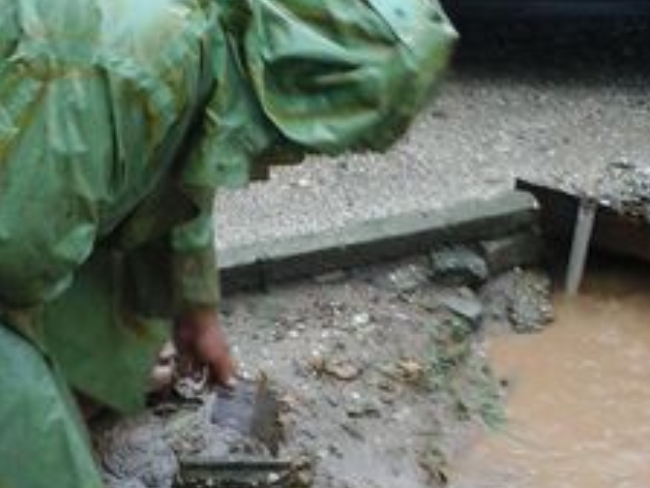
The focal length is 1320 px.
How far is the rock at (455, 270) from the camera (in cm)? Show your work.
Endpoints: (428, 260), (489, 271)
True span ≈ 20.8 cm
Span in pixels = √((489 − 428)² + (271 − 260)²) = 62 px
Depth = focal length × true span / span in pixels = 1320 × 20.8 / 62 = 442.8 cm
